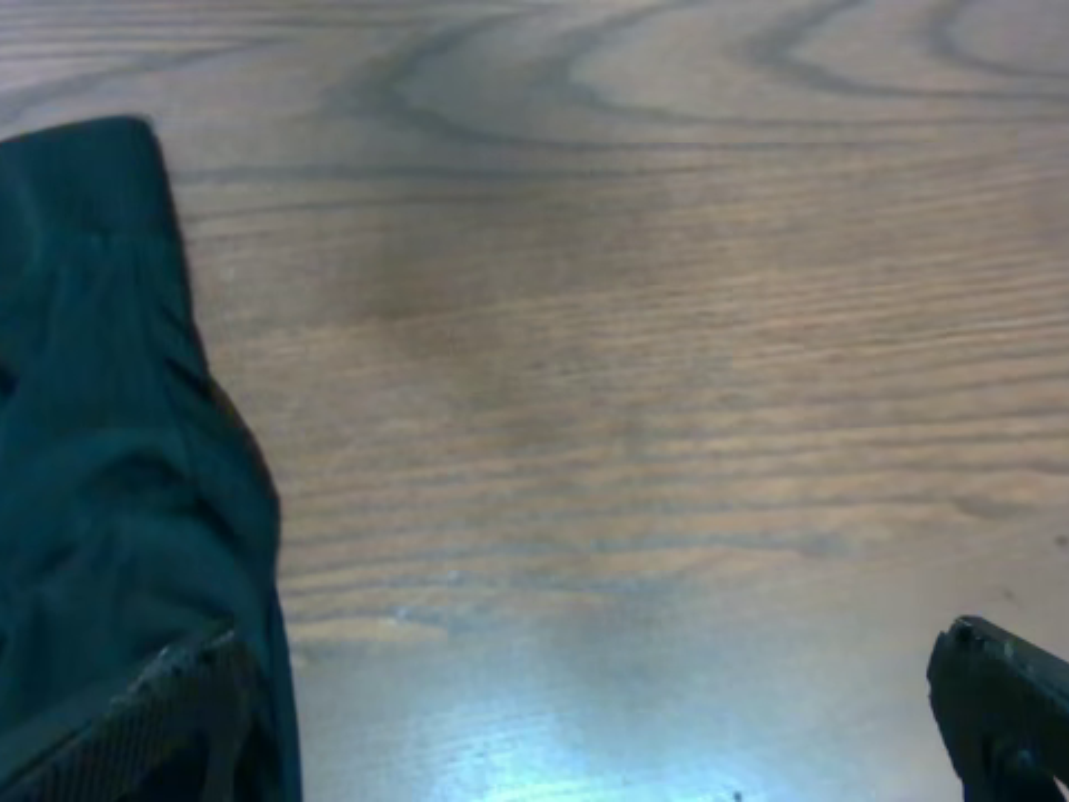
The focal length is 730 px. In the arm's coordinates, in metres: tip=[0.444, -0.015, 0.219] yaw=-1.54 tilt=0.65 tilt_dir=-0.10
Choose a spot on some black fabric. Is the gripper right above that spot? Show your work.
Black fabric: pixel (79, 502)
Going straight down, the gripper lands at: (542, 573)
Error right in the image ~ -0.181 m
Error up in the image ~ 0.027 m
Image right, in the arm's axes = (cos(yaw), sin(yaw)) = (cos(-1.54), sin(-1.54)) = (0.031, -1.000)
Image up, in the arm's axes = (-sin(yaw), cos(yaw)) = (1.000, 0.031)
Move = error right * image right + error up * image up = -0.181 * (0.031, -1.000) + 0.027 * (1.000, 0.031) = (0.021, 0.182) m
New position = tip + move = (0.444, -0.015) + (0.021, 0.182) = (0.465, 0.167) m
Length of the move = sqrt(0.021**2 + 0.182**2) = 0.183 m
Lined up (within 0.02 m)? 0.183 >= 0.02, so no
